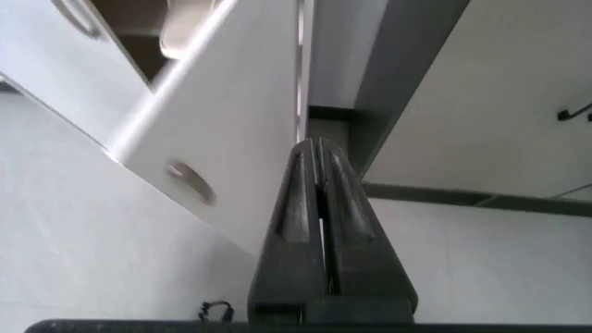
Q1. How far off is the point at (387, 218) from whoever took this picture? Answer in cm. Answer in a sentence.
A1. I'd say 105.6 centimeters.

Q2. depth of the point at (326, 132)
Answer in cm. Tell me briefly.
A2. Maybe 117.9 centimeters.

